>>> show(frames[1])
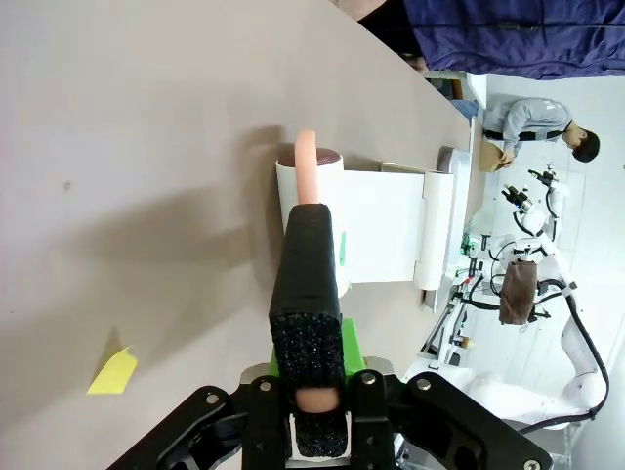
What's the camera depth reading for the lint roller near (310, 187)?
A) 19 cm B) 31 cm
A) 19 cm
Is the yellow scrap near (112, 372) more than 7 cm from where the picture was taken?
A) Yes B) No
A) Yes
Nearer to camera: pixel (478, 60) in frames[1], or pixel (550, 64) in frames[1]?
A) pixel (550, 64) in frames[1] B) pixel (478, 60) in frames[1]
A) pixel (550, 64) in frames[1]
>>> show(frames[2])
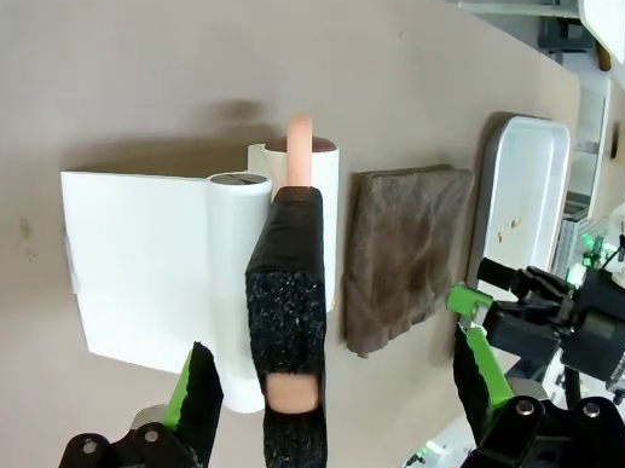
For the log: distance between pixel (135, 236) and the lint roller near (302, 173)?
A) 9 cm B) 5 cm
A) 9 cm
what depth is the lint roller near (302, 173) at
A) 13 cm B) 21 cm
B) 21 cm
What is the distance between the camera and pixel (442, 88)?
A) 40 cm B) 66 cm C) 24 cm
A) 40 cm
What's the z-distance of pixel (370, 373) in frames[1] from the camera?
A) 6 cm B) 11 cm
B) 11 cm
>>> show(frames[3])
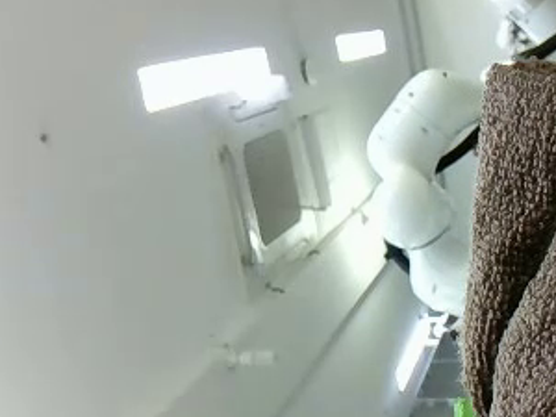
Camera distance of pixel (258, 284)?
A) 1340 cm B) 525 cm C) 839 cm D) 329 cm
D) 329 cm
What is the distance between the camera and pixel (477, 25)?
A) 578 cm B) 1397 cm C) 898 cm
A) 578 cm
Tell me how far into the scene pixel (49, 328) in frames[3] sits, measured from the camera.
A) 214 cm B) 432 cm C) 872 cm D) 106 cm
A) 214 cm
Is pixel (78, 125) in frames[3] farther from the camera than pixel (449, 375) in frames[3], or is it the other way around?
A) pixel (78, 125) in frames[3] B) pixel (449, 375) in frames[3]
B) pixel (449, 375) in frames[3]
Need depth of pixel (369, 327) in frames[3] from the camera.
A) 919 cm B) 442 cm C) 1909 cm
B) 442 cm
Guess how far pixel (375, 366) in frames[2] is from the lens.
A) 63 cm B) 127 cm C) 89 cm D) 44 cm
D) 44 cm
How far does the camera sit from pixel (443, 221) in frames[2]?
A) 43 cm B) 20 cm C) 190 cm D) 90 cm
A) 43 cm
